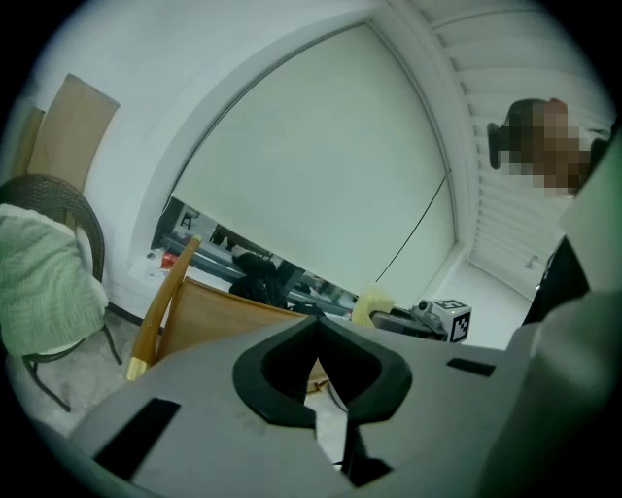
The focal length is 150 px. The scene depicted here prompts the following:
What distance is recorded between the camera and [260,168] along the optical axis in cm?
64.6

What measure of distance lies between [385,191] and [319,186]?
55.8 cm

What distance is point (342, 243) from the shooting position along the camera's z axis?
1.039 meters

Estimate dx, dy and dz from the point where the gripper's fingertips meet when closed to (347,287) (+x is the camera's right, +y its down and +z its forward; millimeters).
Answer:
(285, 301, 1154)

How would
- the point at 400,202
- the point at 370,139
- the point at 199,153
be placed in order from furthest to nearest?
1. the point at 400,202
2. the point at 370,139
3. the point at 199,153

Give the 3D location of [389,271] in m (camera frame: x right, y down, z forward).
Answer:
(0.803, 0.261, 1.471)

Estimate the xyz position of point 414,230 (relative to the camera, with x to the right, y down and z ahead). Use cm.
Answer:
(106.5, -18.8, 138.7)

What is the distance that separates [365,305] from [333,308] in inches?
58.99

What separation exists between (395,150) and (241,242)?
1.692m

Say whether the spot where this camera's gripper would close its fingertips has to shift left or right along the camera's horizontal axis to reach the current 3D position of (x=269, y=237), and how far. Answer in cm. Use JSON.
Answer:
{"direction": "left", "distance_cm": 25.9}

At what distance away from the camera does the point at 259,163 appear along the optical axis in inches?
25.02

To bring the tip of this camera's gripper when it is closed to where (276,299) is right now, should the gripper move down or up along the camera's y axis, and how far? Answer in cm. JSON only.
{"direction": "down", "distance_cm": 29.6}

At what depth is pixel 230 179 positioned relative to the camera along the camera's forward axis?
1.997ft

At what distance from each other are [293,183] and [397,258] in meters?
1.283

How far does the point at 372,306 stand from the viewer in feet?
0.669

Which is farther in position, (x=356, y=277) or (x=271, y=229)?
(x=356, y=277)

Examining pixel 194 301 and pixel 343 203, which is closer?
pixel 194 301

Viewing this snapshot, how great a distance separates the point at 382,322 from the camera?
0.658ft

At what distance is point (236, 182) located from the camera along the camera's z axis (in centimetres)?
62.5

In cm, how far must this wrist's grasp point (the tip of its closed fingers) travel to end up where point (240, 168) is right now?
74.9

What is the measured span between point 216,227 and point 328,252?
1.187 meters

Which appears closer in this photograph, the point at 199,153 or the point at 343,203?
the point at 199,153

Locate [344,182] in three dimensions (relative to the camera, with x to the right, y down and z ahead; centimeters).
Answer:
(18.6, -40.5, 85.7)

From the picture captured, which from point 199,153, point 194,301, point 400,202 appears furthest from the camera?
point 400,202

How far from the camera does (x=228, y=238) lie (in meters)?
1.463

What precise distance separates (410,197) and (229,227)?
1440 millimetres

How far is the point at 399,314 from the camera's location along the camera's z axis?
9.43 inches
